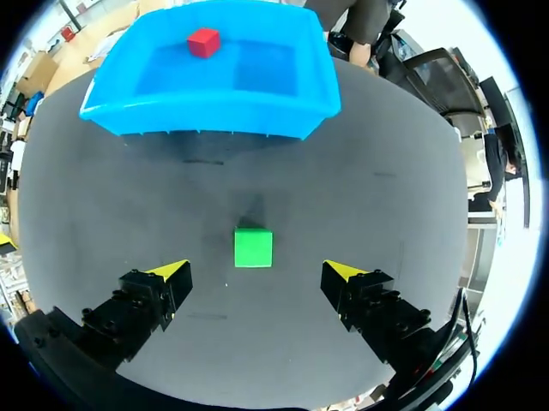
Input: Is the green cube @ 252,241 under 2 inches across?
Output: Yes.
Input: Which direction on screen, down or up, brings the green cube @ 252,241 to the blue plastic box @ 269,81?
Output: Up.
